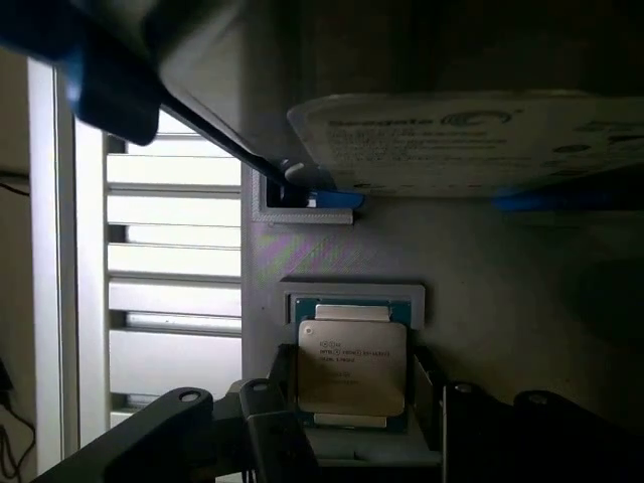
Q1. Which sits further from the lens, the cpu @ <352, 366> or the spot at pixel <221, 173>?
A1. the spot at pixel <221, 173>

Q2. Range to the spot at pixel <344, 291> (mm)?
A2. approx. 154 millimeters

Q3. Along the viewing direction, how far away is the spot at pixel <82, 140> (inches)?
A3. approx. 6.9 inches

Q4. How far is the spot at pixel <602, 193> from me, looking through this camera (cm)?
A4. approx. 12.4 centimeters

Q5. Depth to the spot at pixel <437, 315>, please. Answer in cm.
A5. approx. 16.2 centimeters

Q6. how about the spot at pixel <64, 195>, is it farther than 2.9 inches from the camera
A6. yes

